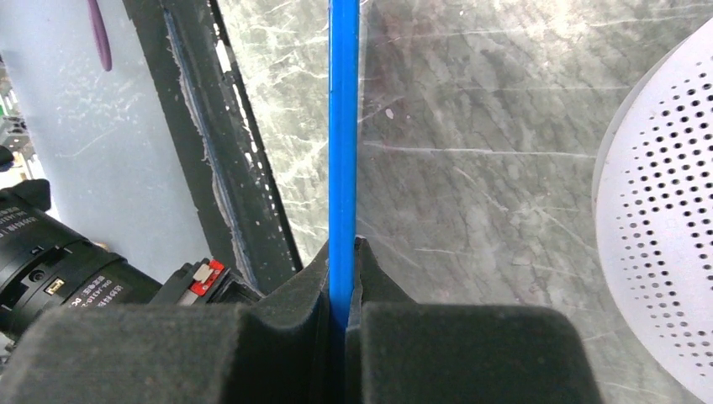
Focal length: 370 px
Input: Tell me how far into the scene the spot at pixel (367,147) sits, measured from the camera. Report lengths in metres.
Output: I'd estimate 0.291 m.
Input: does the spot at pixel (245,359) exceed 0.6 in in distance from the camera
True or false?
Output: True
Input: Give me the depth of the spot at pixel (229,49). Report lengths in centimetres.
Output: Approximately 34.8 cm.
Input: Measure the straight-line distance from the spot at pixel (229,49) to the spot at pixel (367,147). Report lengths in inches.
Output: About 7.0 in apart.
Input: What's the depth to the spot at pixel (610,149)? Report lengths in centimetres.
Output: The camera is 15.5 cm from the spot at pixel (610,149).
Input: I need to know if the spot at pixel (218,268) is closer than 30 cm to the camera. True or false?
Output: True
